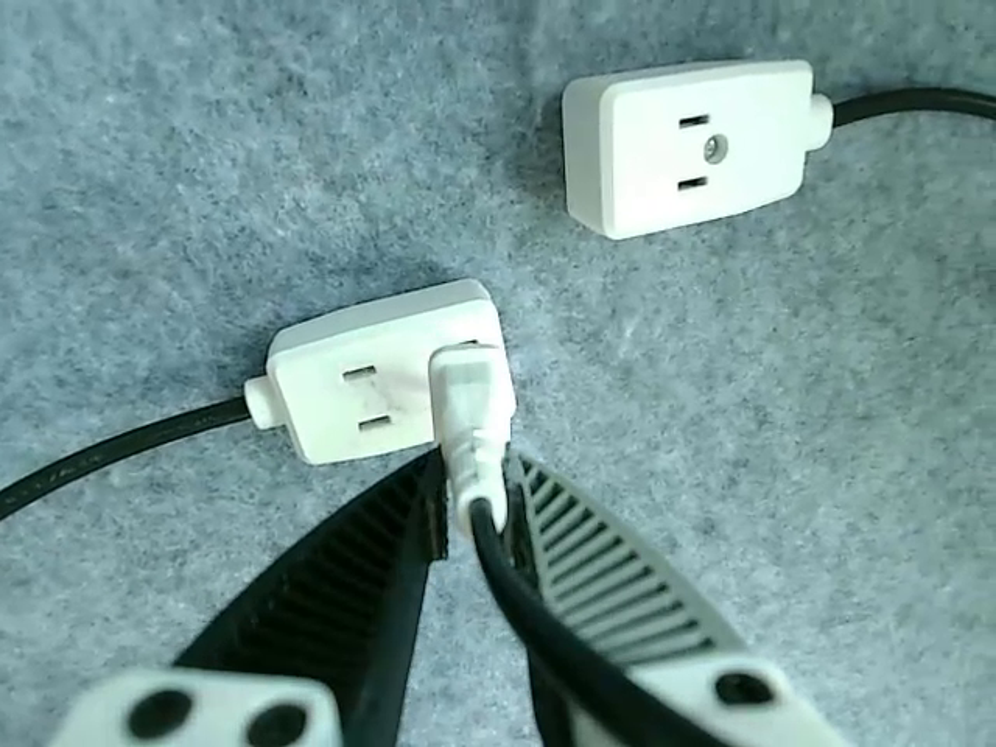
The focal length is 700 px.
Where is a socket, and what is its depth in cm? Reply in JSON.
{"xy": [350, 389], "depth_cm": 14.7}
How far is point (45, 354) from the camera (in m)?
0.150
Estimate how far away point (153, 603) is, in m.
0.183
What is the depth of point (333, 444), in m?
0.152
